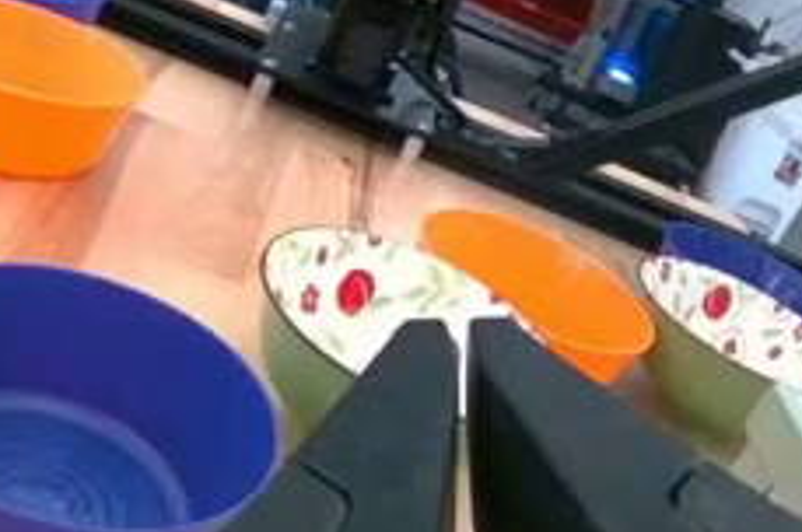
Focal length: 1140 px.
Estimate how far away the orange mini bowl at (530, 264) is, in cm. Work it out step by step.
Actual size ≈ 11.2 cm
Opposite edges: (457, 210), (637, 355)
Size in the image = √((637 - 457)² + (355 - 210)²) = 231 px
Distance from the camera = focal length · actual size / size in the image = 1140 · 11.2 / 231 = 55.3 cm
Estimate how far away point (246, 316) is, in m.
0.485
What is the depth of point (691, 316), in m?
0.609
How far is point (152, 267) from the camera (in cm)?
49.0
